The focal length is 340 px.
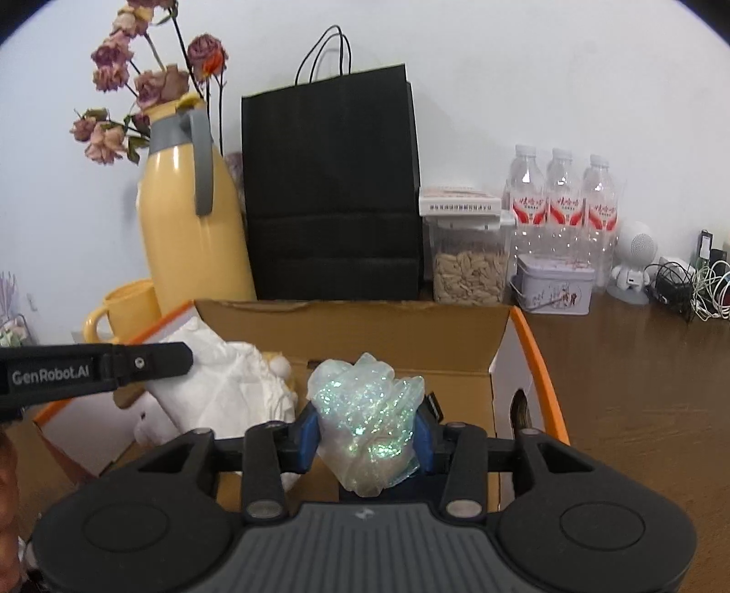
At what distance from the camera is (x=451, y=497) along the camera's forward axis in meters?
0.06

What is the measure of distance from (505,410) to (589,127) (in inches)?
19.15

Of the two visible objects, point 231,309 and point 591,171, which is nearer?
point 231,309

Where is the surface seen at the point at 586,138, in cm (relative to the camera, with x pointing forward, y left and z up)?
(39.3, -35.4, 30.6)

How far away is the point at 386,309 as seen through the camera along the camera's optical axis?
0.29 meters

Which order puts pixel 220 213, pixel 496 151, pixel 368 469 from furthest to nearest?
pixel 496 151
pixel 220 213
pixel 368 469

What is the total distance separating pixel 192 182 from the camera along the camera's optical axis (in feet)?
1.07

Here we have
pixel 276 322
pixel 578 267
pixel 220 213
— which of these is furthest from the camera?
pixel 578 267

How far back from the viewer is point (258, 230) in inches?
18.79

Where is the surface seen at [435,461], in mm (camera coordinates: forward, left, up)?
(91, -20, -38)

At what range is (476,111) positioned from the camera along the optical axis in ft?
1.39

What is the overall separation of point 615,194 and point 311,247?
47.9 centimetres

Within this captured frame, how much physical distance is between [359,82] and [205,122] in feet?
0.66

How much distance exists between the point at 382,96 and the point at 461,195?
16.2 cm

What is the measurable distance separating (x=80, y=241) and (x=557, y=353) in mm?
1156

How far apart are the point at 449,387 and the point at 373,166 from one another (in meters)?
0.29

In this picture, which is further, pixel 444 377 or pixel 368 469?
pixel 444 377

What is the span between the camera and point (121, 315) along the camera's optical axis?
378 mm

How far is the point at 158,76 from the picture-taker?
292mm

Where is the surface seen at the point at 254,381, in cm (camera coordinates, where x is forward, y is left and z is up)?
(20.7, 7.1, -3.3)

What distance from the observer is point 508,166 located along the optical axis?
45.4 centimetres

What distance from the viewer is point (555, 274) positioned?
15.18 inches

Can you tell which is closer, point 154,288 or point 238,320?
point 238,320
